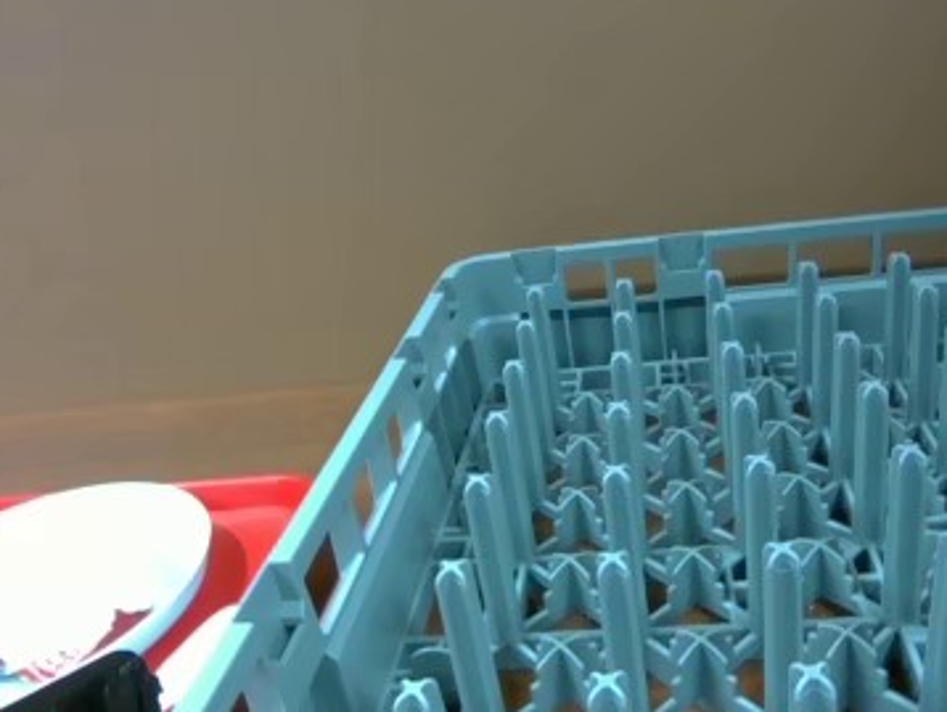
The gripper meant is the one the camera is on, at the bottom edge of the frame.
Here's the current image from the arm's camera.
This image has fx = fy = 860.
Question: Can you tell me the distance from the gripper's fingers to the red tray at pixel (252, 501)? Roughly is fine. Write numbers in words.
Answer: Forty-five centimetres

